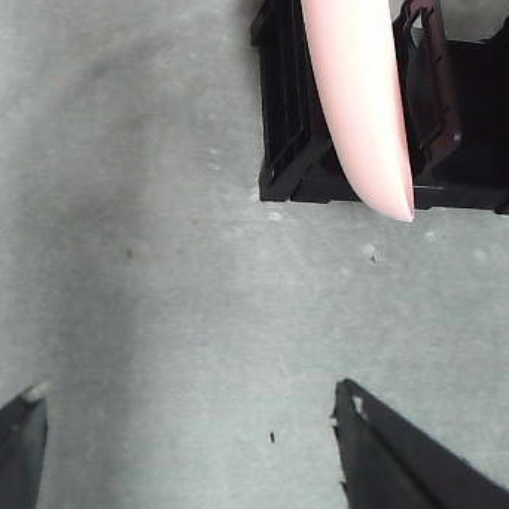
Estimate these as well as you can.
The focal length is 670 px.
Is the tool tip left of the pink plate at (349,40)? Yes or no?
Yes
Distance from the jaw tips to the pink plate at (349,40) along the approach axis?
180 mm more.
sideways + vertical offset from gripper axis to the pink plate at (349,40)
Move the gripper 62 mm to the right and 51 mm up.
